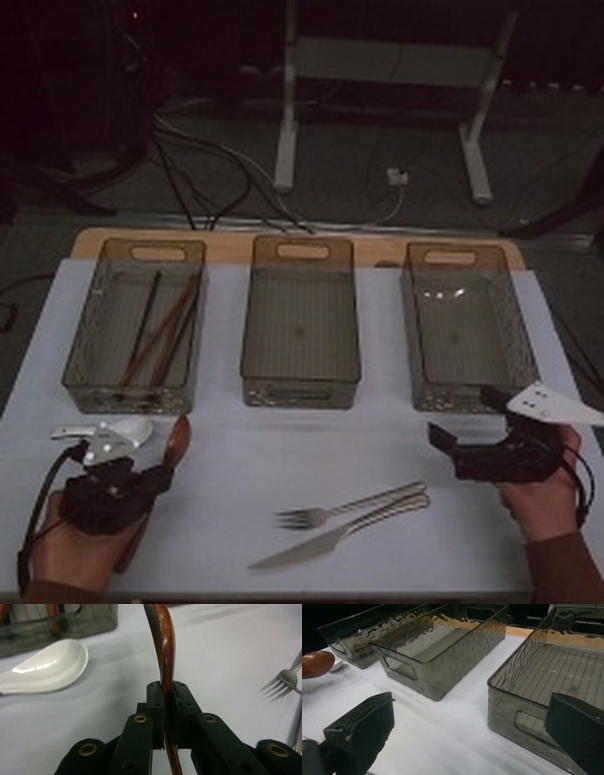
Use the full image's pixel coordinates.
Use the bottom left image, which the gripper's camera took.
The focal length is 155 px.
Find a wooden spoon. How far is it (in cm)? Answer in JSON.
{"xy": [164, 647], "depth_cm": 9.1}
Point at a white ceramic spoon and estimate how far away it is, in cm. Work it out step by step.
Location: (45, 668)
Endpoints: (34, 654), (55, 690)
Apparent size = √((55 - 34)² + (690 - 654)²) = 42 px
Real size ≈ 3.5 cm
Depth = focal length · real size / apparent size = 155 · 3.5 / 42 = 12.9 cm
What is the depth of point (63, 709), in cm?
12.8
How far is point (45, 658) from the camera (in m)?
0.13
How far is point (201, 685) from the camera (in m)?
0.16
